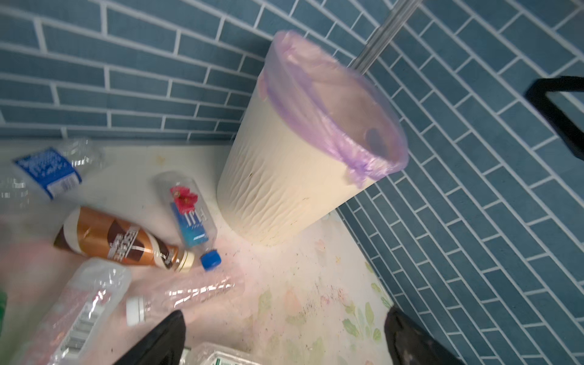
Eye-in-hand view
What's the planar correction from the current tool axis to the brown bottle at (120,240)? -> To line the gripper up with the brown bottle at (120,240) in its own frame, it should move 21.8 cm left and 8.2 cm down.
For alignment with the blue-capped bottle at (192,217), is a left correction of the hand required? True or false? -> true
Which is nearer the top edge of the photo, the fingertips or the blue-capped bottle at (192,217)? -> The blue-capped bottle at (192,217) is closer to the top edge than the fingertips.
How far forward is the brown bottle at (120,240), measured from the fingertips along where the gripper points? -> Estimated 16.5 cm.
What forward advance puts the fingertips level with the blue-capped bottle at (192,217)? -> I'd say 23.8 cm.
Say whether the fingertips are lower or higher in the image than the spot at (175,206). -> In the image, the fingertips appear lower than the spot at (175,206).
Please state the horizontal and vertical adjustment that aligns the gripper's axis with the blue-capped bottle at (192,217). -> Move the gripper 15.2 cm left and 9.5 cm down.
